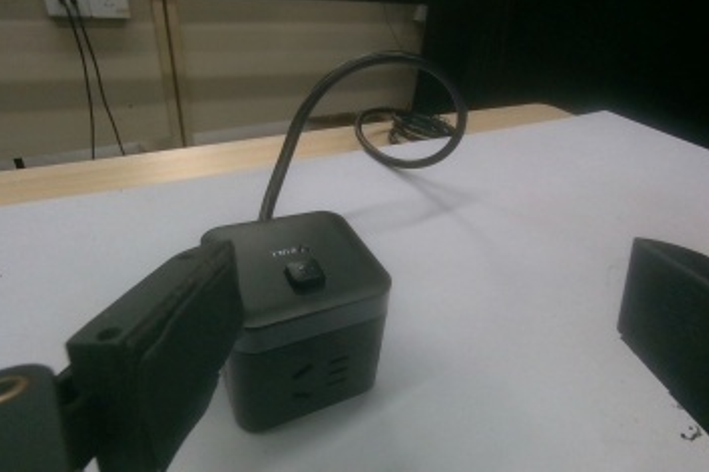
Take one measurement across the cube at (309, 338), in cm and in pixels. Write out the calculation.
True span ≈ 7.9 cm
Endpoints: (288, 215), (322, 407)
Apparent span = sqrt((322 - 288)^2 + (407 - 215)^2) = 195 px
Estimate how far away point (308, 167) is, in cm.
35.0
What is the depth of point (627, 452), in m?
0.176
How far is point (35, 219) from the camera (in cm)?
25.4
